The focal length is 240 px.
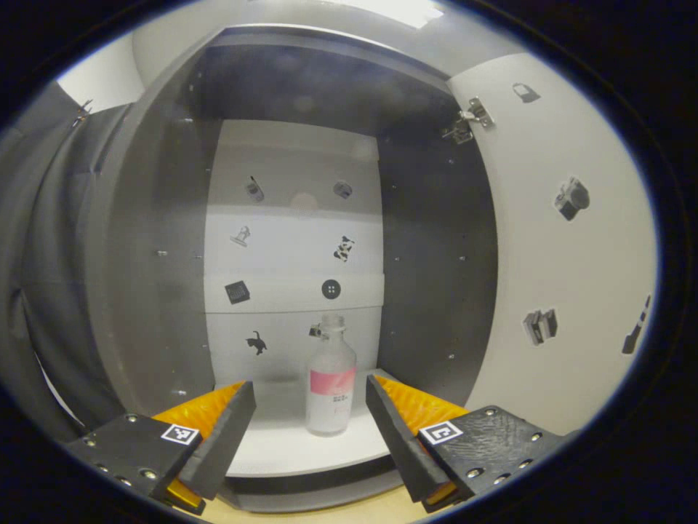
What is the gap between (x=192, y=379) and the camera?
8.67 inches

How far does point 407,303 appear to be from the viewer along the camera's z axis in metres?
0.44

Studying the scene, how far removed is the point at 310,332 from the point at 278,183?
13.85 inches

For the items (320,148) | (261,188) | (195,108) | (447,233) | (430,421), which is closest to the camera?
(430,421)

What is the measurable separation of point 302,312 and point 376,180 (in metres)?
0.38

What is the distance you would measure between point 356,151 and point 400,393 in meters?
0.56

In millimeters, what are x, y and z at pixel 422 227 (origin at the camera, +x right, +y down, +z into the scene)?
(135, -70, 405)

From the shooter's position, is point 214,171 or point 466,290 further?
point 214,171

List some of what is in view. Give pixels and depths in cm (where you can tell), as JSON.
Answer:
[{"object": "hinge", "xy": [474, 113]}, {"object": "bottle", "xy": [330, 378], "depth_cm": 24.2}, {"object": "pale back panel", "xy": [293, 254], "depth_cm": 43.8}, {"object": "open cabinet", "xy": [151, 254]}, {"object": "cabinet door", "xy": [566, 276]}, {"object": "white shelf", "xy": [311, 455]}]

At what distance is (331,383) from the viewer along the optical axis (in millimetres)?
242

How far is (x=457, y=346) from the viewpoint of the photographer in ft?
1.01

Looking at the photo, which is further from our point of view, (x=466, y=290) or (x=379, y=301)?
(x=379, y=301)

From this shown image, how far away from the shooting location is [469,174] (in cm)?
29.0

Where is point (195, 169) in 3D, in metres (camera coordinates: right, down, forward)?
(-0.213, -0.155, 0.253)

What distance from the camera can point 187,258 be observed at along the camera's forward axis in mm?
256

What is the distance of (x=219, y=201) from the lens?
380mm

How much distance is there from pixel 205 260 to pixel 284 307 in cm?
18.3

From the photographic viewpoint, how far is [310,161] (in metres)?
0.46
